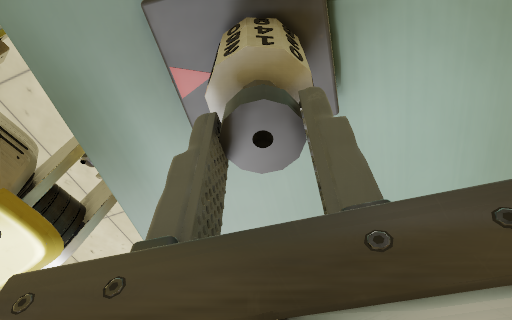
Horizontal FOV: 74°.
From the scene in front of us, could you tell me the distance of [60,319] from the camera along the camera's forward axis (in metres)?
0.063

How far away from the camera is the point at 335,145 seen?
0.341 ft

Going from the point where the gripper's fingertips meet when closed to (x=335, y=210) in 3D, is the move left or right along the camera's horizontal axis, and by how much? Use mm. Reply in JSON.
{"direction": "right", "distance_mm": 17}

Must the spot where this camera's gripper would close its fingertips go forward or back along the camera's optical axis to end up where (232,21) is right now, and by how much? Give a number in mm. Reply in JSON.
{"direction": "forward", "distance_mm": 44}

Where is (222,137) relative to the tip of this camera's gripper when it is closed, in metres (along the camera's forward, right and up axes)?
(-0.014, -0.016, -0.009)

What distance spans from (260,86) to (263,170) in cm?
3.6

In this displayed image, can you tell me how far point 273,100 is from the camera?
5.09 inches

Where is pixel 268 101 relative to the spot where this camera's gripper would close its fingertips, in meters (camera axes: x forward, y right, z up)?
(-0.023, 0.002, 0.004)

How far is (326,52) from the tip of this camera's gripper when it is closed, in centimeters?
8.3

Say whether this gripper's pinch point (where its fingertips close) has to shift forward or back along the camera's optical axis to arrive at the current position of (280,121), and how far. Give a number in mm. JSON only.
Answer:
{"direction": "back", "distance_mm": 18}

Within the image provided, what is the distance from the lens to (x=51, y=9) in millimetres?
214

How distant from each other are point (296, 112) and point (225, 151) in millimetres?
34

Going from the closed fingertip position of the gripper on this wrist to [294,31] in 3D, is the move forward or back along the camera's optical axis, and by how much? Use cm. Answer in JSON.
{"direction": "forward", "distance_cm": 4.7}

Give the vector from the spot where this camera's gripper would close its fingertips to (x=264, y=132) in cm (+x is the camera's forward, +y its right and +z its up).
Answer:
(-0.1, 0.1, -0.6)

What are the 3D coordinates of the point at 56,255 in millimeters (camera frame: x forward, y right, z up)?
(431, -254, -122)

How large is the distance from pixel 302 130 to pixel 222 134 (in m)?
0.032

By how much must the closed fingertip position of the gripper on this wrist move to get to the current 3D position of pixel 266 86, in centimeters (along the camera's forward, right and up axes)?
(-1.3, 0.2, 1.2)

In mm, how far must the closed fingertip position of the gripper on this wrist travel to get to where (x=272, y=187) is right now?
155

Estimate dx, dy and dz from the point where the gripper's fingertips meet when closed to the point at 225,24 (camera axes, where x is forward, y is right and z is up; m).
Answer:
(0.045, -0.020, 0.061)

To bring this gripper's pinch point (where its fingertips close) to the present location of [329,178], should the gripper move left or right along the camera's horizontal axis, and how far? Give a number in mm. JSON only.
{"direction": "right", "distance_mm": 18}
